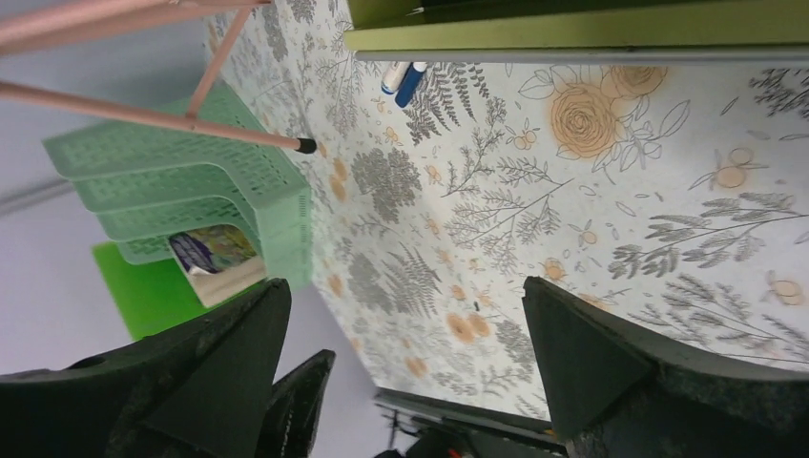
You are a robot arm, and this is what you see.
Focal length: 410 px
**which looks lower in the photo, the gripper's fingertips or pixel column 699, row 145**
In the photo, the gripper's fingertips appear lower than pixel column 699, row 145.

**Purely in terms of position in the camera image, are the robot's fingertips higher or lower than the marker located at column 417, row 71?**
In the camera image, the robot's fingertips appear lower than the marker located at column 417, row 71.

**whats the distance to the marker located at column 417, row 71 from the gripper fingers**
That's about 21.5 centimetres.

